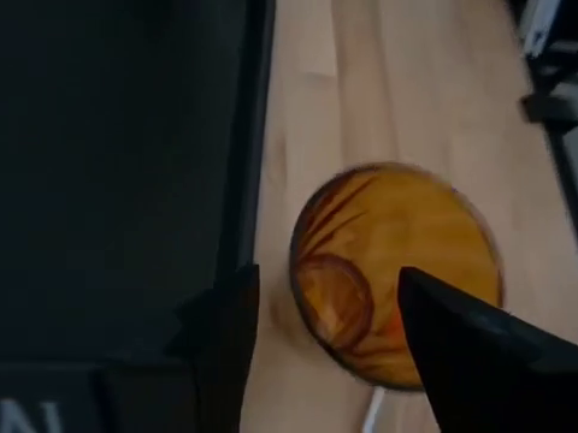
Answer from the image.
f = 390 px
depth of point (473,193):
11.8 in.
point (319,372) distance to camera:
9.2 in.
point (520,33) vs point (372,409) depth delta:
5.5 in.
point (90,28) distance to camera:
10.9 in.
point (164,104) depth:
10.6 in.
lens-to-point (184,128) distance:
10.5 in.
